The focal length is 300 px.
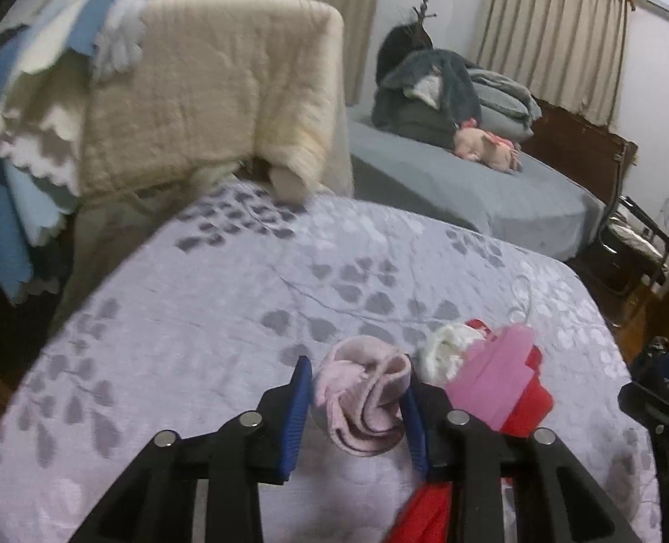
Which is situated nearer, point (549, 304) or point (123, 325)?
point (123, 325)

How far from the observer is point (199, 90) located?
0.300 m

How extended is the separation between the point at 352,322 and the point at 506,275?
0.716ft

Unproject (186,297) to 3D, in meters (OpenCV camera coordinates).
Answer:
(-0.123, 0.020, 0.221)

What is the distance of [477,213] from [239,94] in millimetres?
540

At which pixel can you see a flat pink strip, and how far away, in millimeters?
(491,383), 126 millimeters

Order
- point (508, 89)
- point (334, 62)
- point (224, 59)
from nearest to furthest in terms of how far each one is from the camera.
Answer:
point (224, 59), point (334, 62), point (508, 89)

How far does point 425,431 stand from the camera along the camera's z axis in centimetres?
7.0

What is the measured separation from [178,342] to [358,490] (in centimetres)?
15.3

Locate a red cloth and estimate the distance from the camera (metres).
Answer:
[528, 408], 0.121 metres

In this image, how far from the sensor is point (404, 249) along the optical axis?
0.326 m

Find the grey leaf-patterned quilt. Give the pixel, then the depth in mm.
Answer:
[209, 324], 203 mm

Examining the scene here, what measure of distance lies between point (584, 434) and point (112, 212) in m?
1.869

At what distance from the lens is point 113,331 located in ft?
0.585

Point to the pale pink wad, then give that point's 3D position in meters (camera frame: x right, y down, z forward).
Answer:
[363, 394], at (0.010, 0.042, 0.093)

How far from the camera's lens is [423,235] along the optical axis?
13.82 inches

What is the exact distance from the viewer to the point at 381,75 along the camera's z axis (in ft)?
7.527

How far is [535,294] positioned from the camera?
0.292 meters

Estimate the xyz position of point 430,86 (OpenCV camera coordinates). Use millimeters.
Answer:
(426, -871, 1115)

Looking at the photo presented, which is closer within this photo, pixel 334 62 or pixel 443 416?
pixel 443 416

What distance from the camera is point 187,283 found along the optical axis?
0.764 ft
